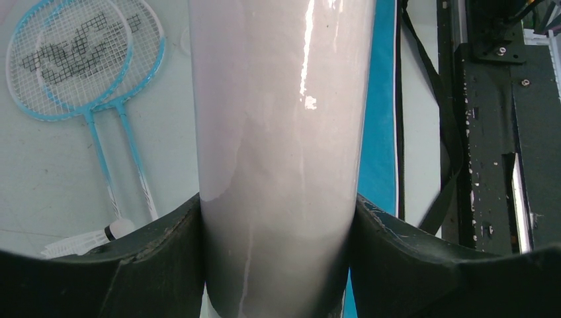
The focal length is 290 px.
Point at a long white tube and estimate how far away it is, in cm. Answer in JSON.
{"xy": [281, 51], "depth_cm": 7.5}
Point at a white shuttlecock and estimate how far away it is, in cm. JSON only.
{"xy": [81, 243], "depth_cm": 29.2}
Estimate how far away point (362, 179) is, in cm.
33.4
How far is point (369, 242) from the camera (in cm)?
9.8
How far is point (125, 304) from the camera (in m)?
0.061
